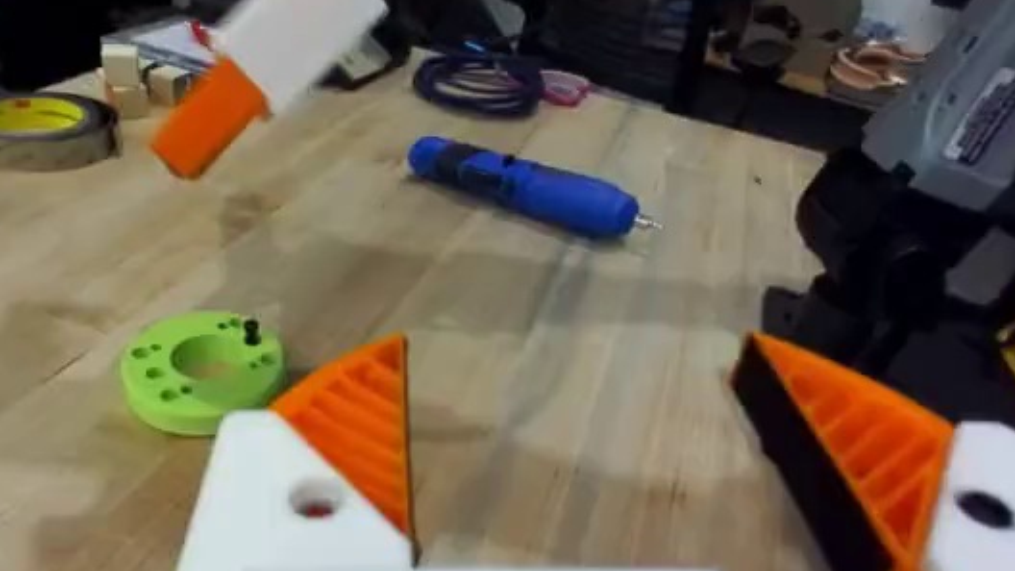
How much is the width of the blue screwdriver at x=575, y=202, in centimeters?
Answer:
4.3 cm.
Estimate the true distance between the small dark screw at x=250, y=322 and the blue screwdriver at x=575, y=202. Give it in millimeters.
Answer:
302 mm.
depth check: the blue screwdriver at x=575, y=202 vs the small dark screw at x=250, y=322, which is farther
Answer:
The blue screwdriver.
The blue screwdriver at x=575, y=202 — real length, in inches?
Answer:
9.0 in.
